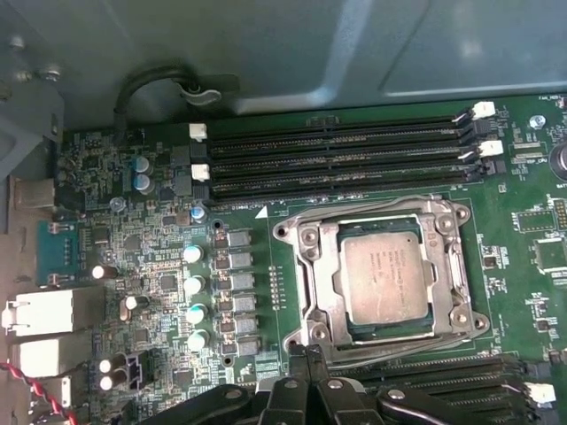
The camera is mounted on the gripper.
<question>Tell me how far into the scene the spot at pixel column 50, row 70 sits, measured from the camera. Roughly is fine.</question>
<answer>Somewhere near 13 cm.</answer>
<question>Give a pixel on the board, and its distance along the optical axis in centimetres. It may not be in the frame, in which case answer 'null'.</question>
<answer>column 134, row 222, 18 cm</answer>
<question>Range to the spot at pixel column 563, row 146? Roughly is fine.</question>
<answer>The spot at pixel column 563, row 146 sits about 19 cm away.</answer>
